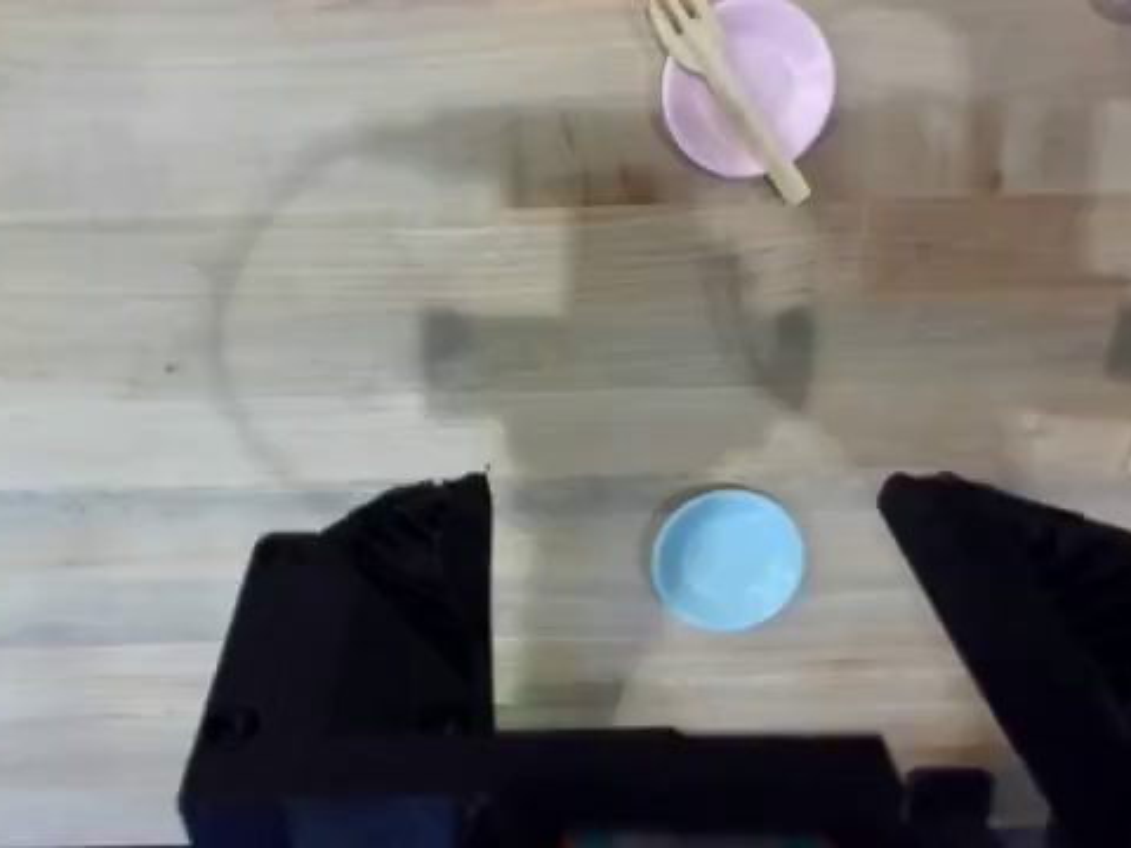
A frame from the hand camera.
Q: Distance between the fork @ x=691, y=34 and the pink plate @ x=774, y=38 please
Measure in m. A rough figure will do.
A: 0.04 m
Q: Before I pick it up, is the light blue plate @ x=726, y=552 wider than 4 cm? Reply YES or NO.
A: YES
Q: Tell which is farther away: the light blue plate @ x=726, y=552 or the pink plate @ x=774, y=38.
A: The light blue plate
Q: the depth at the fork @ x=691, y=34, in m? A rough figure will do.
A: 0.39 m
